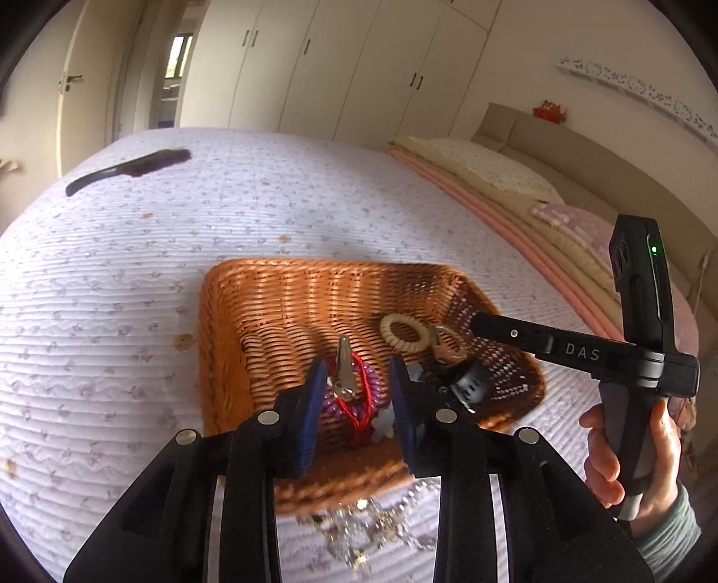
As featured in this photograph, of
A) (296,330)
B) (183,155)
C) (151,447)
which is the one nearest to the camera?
(151,447)

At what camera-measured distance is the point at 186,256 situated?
0.283 m

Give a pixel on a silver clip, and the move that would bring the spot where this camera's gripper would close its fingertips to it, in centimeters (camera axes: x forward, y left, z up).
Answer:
(344, 368), offset (6.7, 1.0, -1.7)

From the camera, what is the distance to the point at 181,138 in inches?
27.03

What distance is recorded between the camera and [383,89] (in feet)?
5.203

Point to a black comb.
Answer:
(130, 171)

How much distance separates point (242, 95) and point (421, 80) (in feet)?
4.268

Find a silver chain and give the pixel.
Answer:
(359, 534)

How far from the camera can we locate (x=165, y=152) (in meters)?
0.475

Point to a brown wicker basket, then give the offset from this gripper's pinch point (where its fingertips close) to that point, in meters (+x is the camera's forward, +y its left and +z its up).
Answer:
(314, 269), offset (0.112, 0.039, 0.059)

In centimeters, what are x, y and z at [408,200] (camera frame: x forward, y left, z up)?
(72.6, -13.7, 26.8)

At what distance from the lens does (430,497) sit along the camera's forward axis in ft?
0.553

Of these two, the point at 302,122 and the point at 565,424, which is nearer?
the point at 565,424

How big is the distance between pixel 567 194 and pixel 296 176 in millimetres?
1233

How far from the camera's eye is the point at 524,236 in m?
0.733

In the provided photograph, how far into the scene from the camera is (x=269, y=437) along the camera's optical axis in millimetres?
70

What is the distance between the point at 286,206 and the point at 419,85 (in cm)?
194.8

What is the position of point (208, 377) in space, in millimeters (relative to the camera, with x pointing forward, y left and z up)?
(133, 83, -45)

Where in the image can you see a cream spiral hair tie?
(406,334)

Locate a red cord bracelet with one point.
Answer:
(359, 395)

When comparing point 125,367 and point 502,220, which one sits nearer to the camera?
point 125,367

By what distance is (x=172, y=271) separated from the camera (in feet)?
0.845

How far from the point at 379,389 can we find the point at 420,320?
0.130 m
